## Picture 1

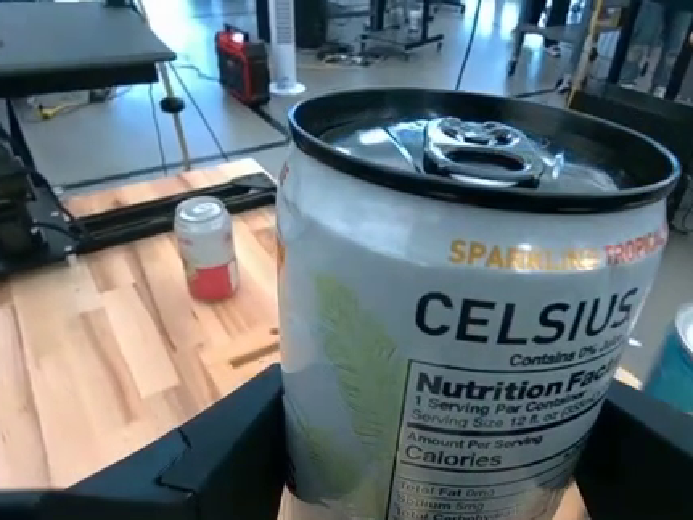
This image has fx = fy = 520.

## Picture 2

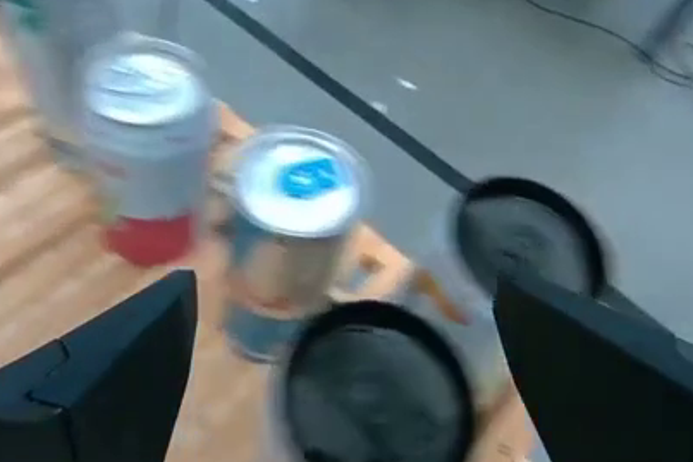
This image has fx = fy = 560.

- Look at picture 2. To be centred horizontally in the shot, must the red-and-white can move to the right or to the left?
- Right
